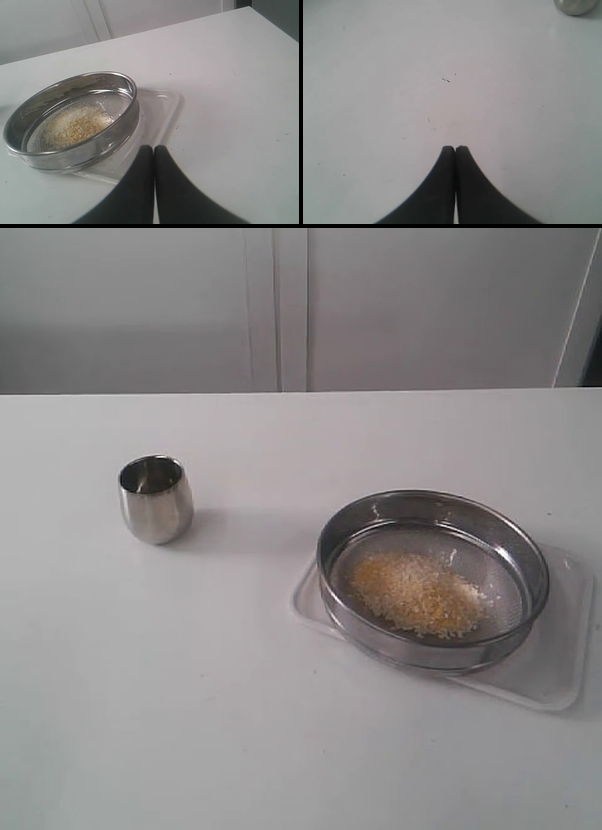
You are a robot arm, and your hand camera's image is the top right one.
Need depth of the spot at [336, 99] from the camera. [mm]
318 mm
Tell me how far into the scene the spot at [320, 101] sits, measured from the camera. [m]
0.319 m
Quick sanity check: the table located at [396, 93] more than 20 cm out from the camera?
yep
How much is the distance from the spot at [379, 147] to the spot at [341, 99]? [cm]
10.6 cm
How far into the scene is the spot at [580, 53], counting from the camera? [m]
0.320 m
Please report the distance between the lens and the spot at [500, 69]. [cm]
31.7 cm
